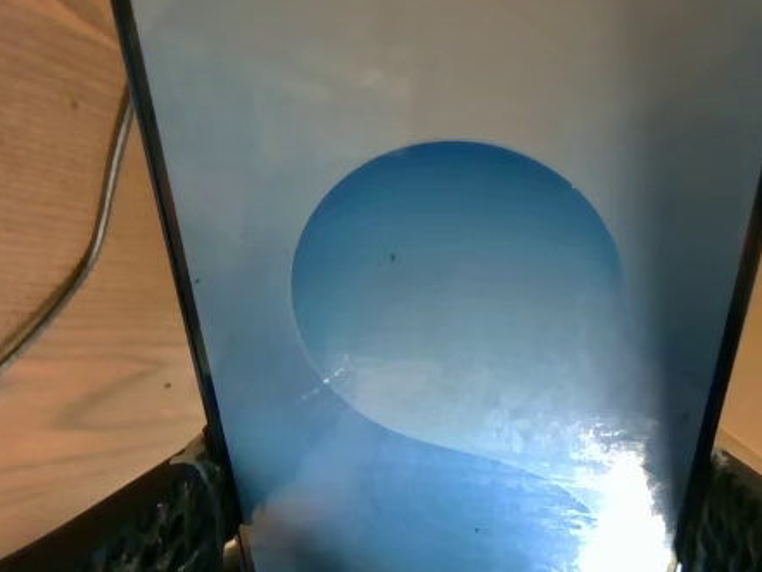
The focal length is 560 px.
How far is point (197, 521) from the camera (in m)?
0.086
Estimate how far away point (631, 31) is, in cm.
6.3
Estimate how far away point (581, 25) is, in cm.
6.3
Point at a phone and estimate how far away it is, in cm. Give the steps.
Position in the image: (467, 147)
Opposite edges: (175, 277), (752, 277)
Size in pixels = 752 - 175 = 577 px
True size: about 7.8 cm
Depth = focal length * true size / size in pixels = 560 * 7.8 / 577 = 7.6 cm
